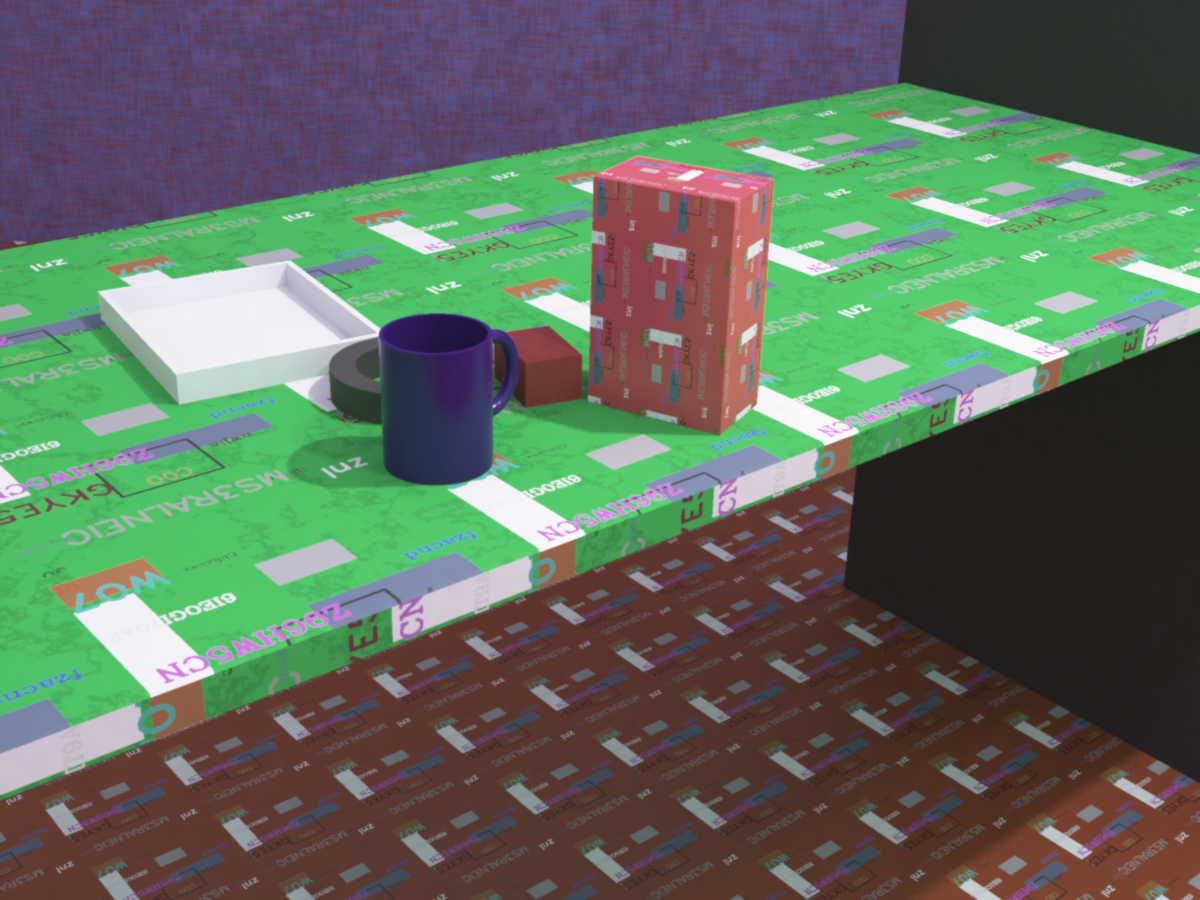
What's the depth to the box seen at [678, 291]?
1.06 m.
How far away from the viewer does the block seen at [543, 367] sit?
1.11 m.
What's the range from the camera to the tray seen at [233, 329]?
1.24 m.
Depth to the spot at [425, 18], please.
3.69 m.
